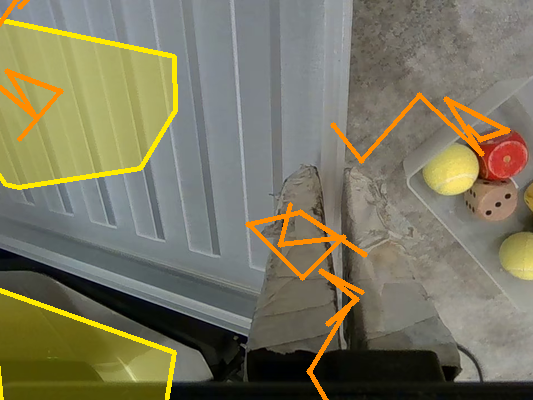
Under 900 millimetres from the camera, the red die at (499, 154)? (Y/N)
Y

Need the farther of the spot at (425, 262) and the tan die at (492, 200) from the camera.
The spot at (425, 262), it's more distant.

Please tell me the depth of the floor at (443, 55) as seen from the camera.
Roughly 405 millimetres.

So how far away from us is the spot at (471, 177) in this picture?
That's 397 millimetres.

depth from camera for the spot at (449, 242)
Roughly 495 millimetres from the viewpoint.

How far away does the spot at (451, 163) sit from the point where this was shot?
Somewhere near 393 millimetres.

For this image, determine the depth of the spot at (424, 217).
About 485 millimetres from the camera.

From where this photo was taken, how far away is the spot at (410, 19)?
I'd say 396 millimetres.

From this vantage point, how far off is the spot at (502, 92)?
The spot at (502, 92) sits about 368 millimetres away.

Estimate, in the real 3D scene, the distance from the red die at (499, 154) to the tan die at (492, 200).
Roughly 58 millimetres in a straight line.

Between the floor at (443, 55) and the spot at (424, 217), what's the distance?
~213 millimetres

